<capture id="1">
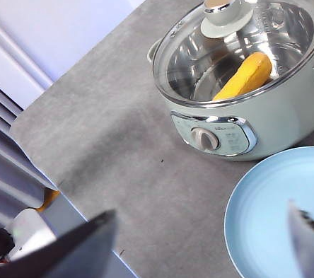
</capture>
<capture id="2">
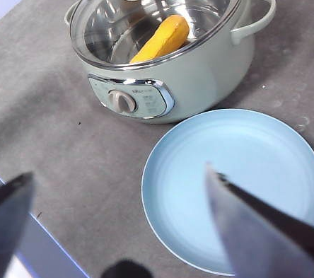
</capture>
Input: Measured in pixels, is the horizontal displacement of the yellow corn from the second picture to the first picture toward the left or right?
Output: right
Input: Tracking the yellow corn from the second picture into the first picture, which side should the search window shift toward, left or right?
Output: right
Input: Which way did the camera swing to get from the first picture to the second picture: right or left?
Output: right
